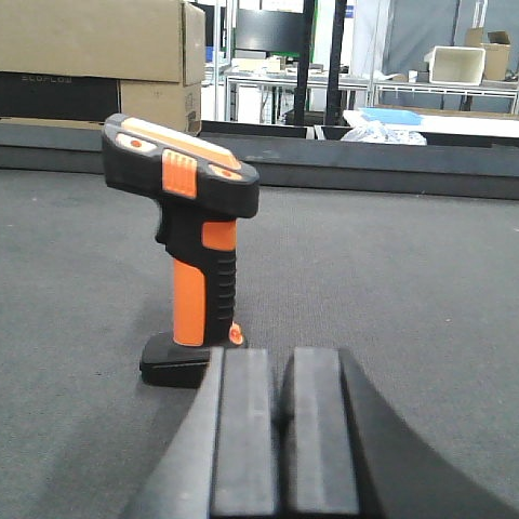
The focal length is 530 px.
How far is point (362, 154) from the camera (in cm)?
91.8
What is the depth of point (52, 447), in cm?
32.6
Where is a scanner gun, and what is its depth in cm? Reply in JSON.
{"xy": [187, 242], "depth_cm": 35.7}
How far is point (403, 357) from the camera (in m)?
0.44
